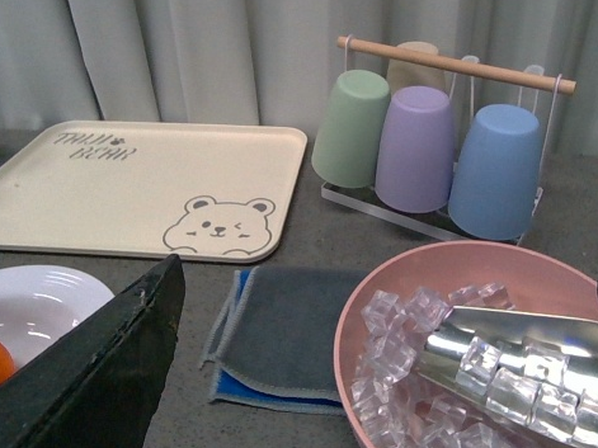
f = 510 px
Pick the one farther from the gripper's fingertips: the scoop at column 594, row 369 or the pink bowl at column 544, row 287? The pink bowl.
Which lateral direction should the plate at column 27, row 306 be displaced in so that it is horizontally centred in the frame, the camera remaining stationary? Right.
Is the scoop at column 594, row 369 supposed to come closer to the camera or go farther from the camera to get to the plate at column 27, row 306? Farther.
